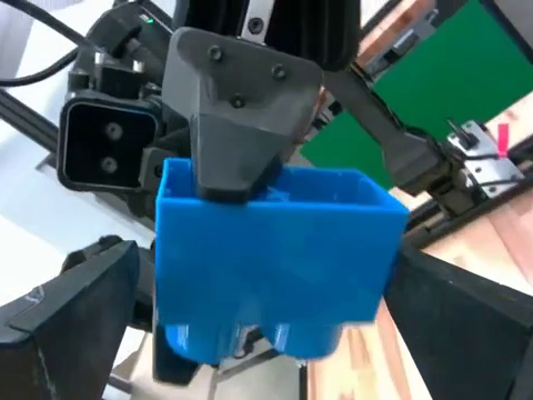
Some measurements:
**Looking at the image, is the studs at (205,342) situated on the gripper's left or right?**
left

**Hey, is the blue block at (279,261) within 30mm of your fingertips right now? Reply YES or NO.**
YES

